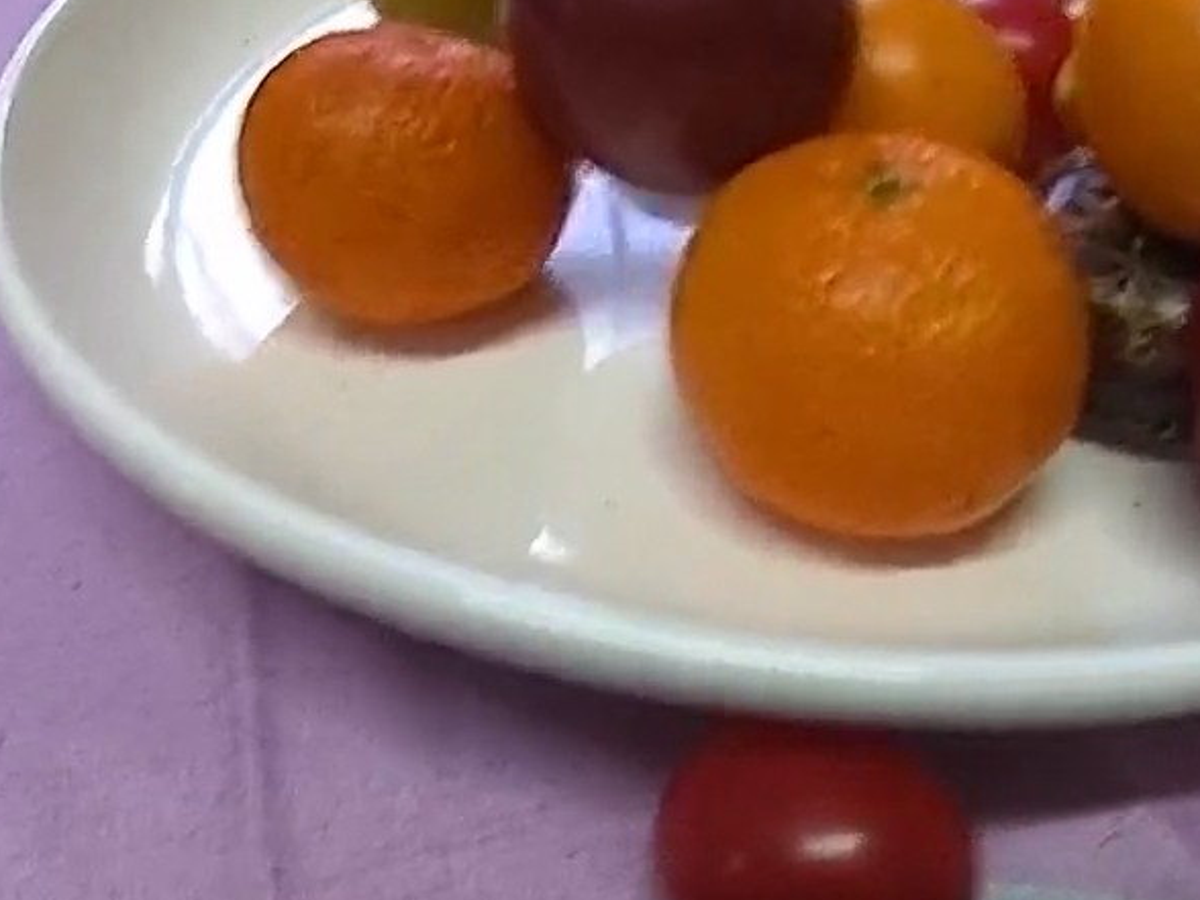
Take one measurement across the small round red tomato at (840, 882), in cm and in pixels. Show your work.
Real span ≈ 2.8 cm
Edge pixels: (652, 862), (979, 897)
Span in the image = √((979 - 652)² + (897 - 862)²) = 329 px
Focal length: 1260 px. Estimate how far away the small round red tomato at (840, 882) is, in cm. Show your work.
Depth = focal length · real span / span in the image = 1260 · 2.8 / 329 = 10.7 cm
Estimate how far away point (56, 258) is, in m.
0.135
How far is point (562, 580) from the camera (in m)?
0.136
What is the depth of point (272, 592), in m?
0.143
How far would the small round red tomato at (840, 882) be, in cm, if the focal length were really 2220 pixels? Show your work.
Depth = focal length · real span / span in the image = 2220 · 2.8 / 329 = 18.9 cm
